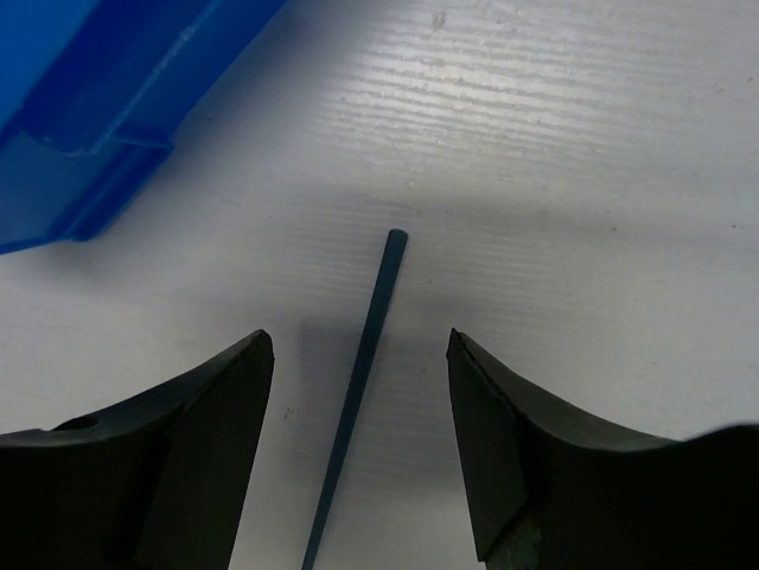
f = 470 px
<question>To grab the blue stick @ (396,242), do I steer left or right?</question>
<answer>right</answer>
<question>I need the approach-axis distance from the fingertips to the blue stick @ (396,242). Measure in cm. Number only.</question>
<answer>3.6</answer>
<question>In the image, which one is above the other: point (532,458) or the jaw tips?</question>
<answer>the jaw tips</answer>
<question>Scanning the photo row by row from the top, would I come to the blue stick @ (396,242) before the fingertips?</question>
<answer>yes</answer>
